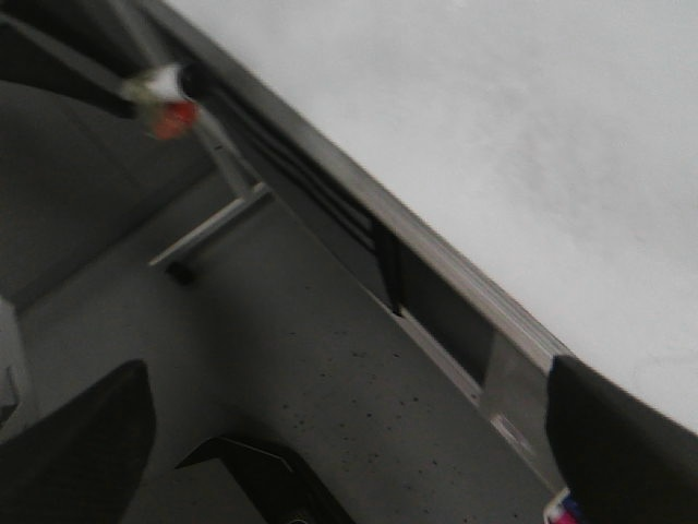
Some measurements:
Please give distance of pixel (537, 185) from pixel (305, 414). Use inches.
Roughly 37.4 in.
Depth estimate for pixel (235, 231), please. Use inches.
Roughly 54.0 in.
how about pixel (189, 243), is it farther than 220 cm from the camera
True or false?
False.
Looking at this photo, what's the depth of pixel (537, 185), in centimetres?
Roughly 27.5 cm.
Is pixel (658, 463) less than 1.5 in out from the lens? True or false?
False.
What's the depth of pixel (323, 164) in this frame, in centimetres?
Roughly 37.6 cm.
